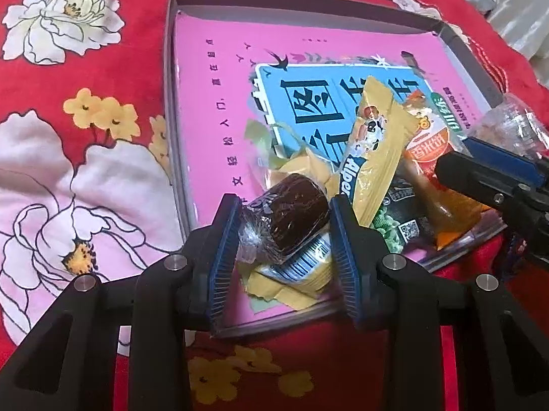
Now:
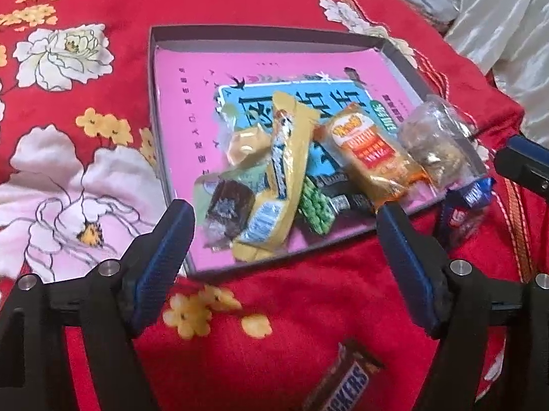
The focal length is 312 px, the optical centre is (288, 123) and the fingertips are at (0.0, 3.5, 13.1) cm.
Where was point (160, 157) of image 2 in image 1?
[176, 154]
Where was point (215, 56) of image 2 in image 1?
[252, 26]
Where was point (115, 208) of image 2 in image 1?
[113, 225]
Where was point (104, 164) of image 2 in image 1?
[99, 165]
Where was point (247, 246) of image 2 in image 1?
[292, 290]
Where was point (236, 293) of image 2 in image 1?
[275, 353]
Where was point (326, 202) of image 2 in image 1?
[393, 227]
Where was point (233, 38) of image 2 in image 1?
[275, 6]
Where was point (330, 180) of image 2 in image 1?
[397, 195]
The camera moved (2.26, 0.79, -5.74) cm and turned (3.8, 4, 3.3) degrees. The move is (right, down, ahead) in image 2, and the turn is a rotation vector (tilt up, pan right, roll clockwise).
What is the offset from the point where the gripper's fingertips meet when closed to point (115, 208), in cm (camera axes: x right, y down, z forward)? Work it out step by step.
Same point in image 1: (113, 225)
Lens distortion: significant, but it mostly cancels in the depth
Without the rotation = (113, 225) rotated by (-3.8, -4, -3.3) degrees = (85, 265)
Disparity in y = 265 - 208 = 57 px
Pixels from centre = 265 - 123 = 142 px
Depth = (focal length * move down - pixels from centre * move ahead) / disparity = (312 * 0.79 - 142 * (-5.74)) / 57 = (246.48 - (-815.08)) / 57 = 1061.56 / 57 = 18.6 cm
Right of the camera: about -12.0 cm
Down from the camera: about 5.9 cm
Offset = (right, down, depth) - fingertips = (-12.0, 5.9, 18.6) - (0.0, 3.5, 13.1) = (-12.0, 2.4, 5.5) cm
Between the fingers? no
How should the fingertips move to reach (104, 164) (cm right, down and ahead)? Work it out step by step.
Same point in image 1: (99, 165)
Lens distortion: significant, but it mostly cancels in the depth
Without the rotation = (99, 165) rotated by (-3.8, -4, -3.3) degrees = (69, 201)
Disparity in y = 201 - 164 = 37 px
Pixels from centre = 201 - 123 = 78 px
Depth = (focal length * move down - pixels from centre * move ahead) / disparity = (312 * 0.79 - 78 * (-5.74)) / 37 = (246.48 - (-447.72)) / 37 = 694.2 / 37 = 18.8 cm
Right of the camera: about -12.8 cm
Down from the camera: about 2.8 cm
Offset = (right, down, depth) - fingertips = (-12.8, 2.8, 18.8) - (0.0, 3.5, 13.1) = (-12.8, -0.7, 5.7) cm
Between the fingers? no
